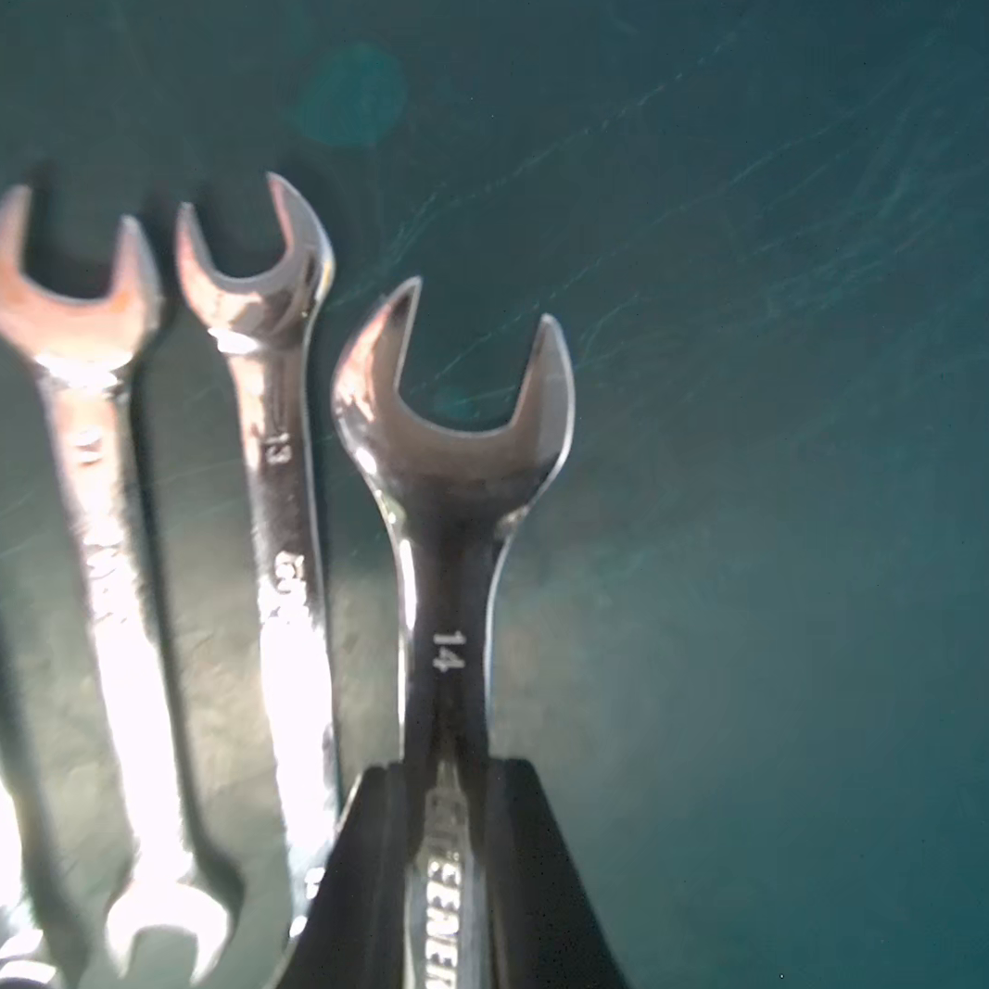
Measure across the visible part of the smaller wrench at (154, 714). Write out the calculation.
Real span ≈ 13.5 cm
Edges: (67, 296), (208, 971)
Apparent span = √((208 − 67)² + (971 − 296)²) = 690 px
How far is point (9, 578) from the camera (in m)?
0.118
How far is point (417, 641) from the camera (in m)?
0.089
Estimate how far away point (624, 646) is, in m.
0.134
